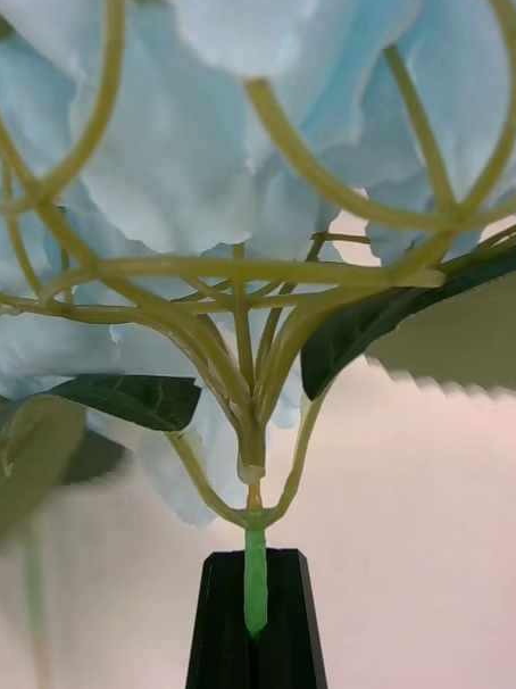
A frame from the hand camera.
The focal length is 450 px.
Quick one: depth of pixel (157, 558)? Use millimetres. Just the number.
233

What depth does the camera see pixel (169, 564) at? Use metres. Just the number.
0.232

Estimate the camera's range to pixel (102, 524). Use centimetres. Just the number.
24.3

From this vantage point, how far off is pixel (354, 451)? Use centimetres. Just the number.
22.3

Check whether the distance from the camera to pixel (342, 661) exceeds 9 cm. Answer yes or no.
yes

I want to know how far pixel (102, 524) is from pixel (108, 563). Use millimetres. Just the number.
20

